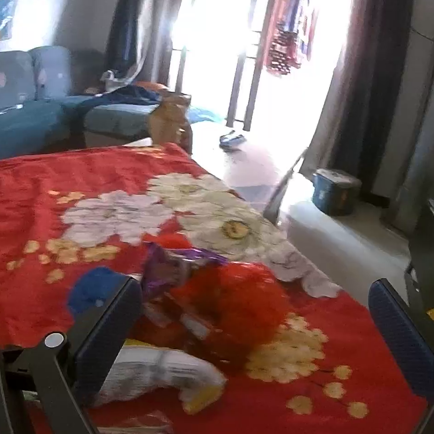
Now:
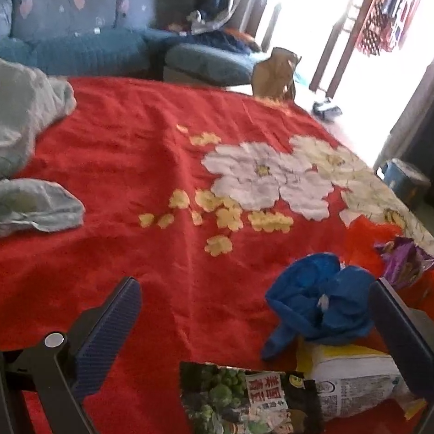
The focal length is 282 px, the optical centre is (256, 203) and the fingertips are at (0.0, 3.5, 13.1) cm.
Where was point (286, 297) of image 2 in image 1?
[76, 302]
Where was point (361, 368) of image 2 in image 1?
[124, 356]
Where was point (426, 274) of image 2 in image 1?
[205, 272]
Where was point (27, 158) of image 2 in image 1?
out of view
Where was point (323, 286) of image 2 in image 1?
[96, 291]
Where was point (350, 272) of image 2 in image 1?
[113, 279]
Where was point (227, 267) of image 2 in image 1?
[57, 290]
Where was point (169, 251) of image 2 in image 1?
[17, 283]
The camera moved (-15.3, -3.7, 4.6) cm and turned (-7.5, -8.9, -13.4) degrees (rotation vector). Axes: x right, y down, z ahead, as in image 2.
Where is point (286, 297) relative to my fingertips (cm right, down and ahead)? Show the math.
Same point in image 1: (76, 302)
Lens distortion: too large to triangulate
Estimated depth: about 17.5 cm
Right of the camera: about 2.0 cm
Down from the camera: about 6.1 cm
Offset = (right, down, depth) - fingertips = (2.0, 6.1, 17.5) - (0.0, 3.5, 13.1) = (2.0, 2.6, 4.4) cm
Between the fingers? no
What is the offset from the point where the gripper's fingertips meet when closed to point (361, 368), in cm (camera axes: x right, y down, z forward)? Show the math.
Same point in image 1: (124, 356)
Lens distortion: too large to triangulate
Estimated depth: about 14.2 cm
Right of the camera: about 6.4 cm
Down from the camera: about 10.1 cm
Offset = (right, down, depth) - fingertips = (6.4, 10.1, 14.2) - (0.0, 3.5, 13.1) = (6.4, 6.6, 1.1) cm
Between the fingers? no
